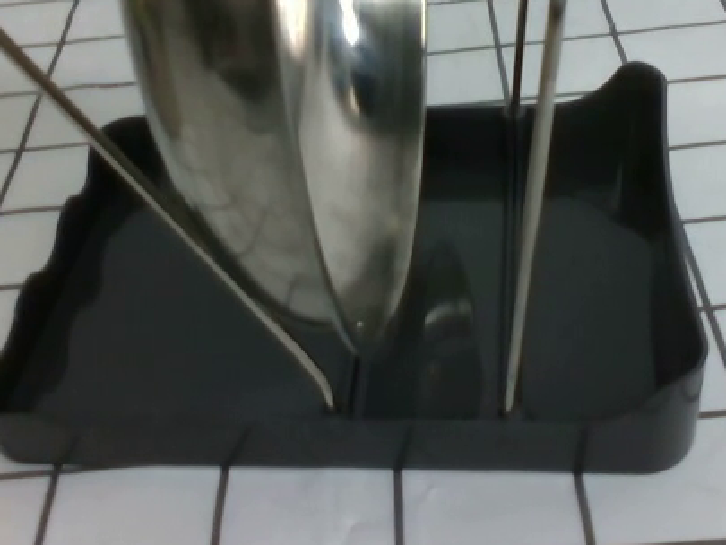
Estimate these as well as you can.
> Compute the norm of the vector from the rack near (x=628, y=373) to pixel (x=700, y=151). Measure in inches.
about 4.5 inches
> Compute the norm of the vector from pixel (x=140, y=210) to pixel (x=540, y=312). Measure in inches.
about 6.0 inches
> Compute the norm of the vector from pixel (x=282, y=81) to pixel (x=407, y=291). Measure in inches.
about 6.8 inches
> Compute the norm of the vector from pixel (x=518, y=115) to pixel (x=79, y=146). Measure in inches.
about 6.8 inches
